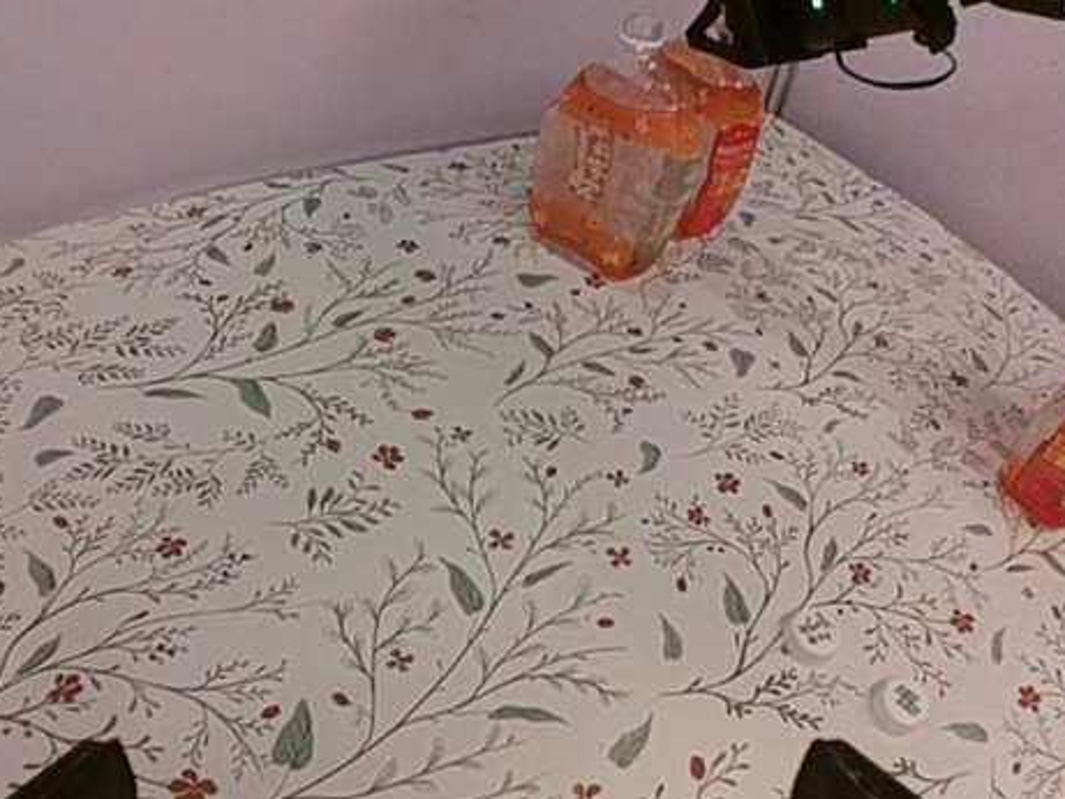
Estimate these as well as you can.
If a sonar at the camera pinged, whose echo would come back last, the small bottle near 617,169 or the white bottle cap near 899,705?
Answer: the small bottle
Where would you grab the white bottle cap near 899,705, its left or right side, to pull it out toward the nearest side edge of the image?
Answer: right
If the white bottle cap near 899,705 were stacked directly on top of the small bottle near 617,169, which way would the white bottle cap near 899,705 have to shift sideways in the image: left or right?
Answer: left
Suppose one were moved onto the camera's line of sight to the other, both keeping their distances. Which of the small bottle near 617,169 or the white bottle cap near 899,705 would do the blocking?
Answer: the white bottle cap
